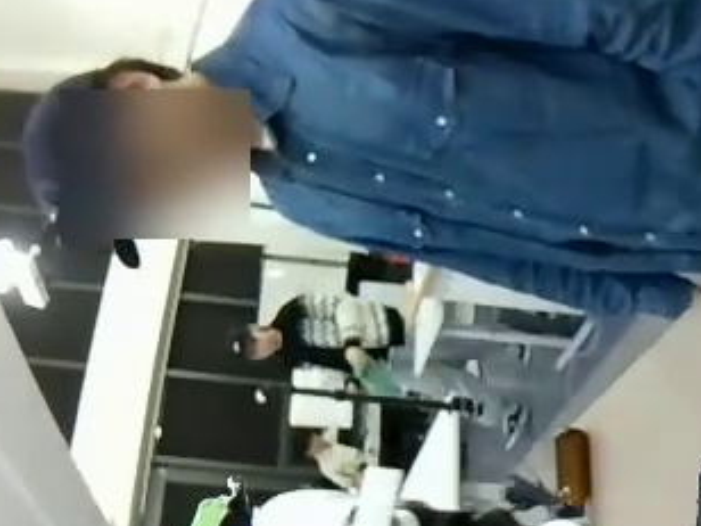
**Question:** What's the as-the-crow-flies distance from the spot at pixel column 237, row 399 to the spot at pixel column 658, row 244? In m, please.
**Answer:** 5.66 meters

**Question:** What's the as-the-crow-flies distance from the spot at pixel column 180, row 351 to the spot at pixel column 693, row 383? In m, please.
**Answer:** 5.85 meters

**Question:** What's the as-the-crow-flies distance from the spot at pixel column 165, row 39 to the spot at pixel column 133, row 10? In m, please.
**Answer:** 0.30 meters

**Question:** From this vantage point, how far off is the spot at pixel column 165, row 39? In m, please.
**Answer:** 5.17 meters

